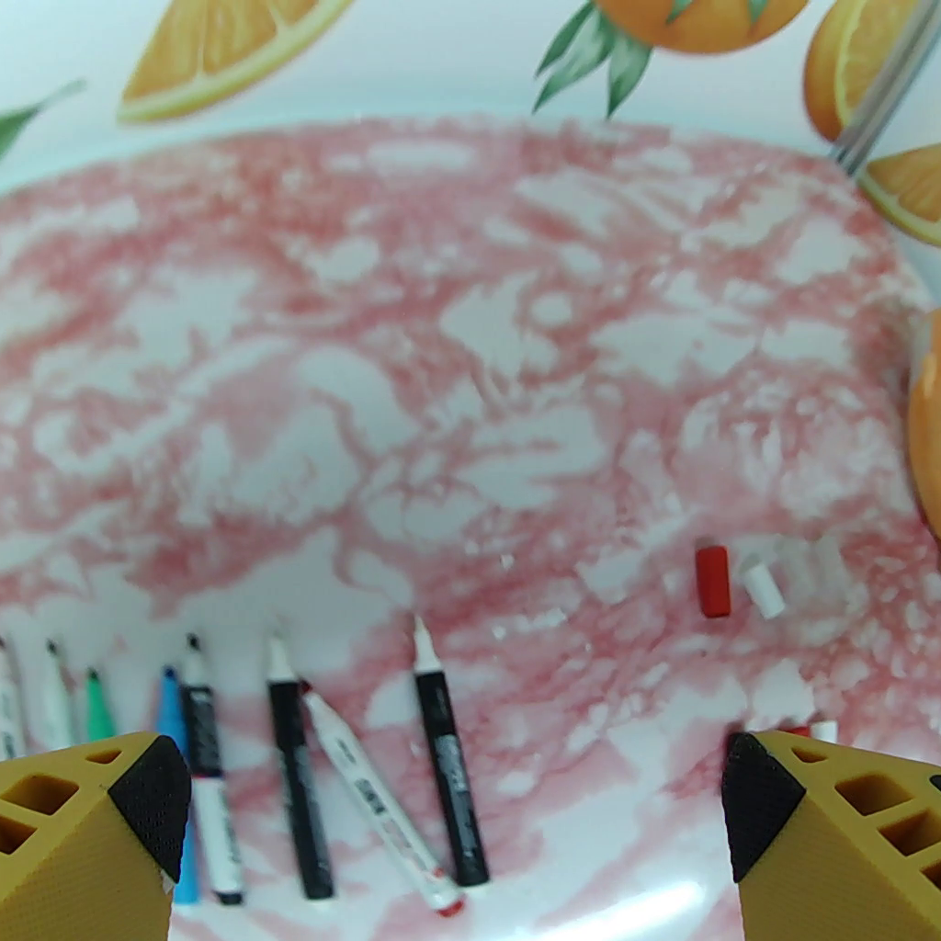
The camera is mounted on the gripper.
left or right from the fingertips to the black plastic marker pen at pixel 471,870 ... right
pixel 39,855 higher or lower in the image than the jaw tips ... lower
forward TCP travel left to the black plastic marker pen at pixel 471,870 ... 2.6 inches
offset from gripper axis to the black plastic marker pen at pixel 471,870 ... 0.7 inches right and 7.2 inches down
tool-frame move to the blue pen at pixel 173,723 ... 4.6 inches left, 5.1 inches down and 4.3 inches forward
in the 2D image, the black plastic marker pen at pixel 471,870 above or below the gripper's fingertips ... below
